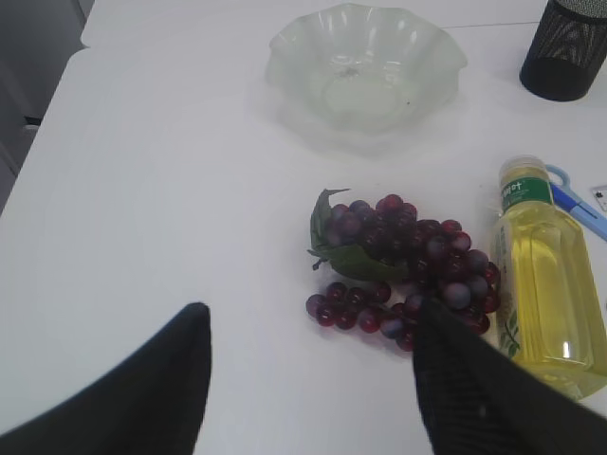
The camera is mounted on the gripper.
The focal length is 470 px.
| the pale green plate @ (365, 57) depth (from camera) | 58.7 cm |
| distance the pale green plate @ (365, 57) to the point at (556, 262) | 35.0 cm |
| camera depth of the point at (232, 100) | 57.8 cm |
